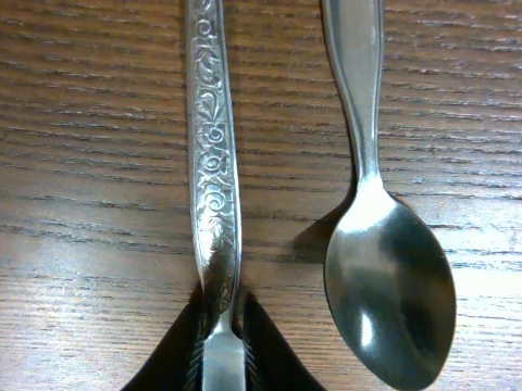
What's the distance between the gripper's fingertips and the metal utensil located at column 211, row 128? Roughly is fine.
5 cm.
Work out how far left or right the spoon located at column 388, row 276 is from the claw. Roughly is fine.
4 cm right.
Can you tell how far the spoon located at column 388, row 276 is from the camera? Roughly is fine.
8 cm.
In the tool frame, what's the up/down move from the current aim to the spoon located at column 388, row 276? Roughly is fine.
2 cm up.
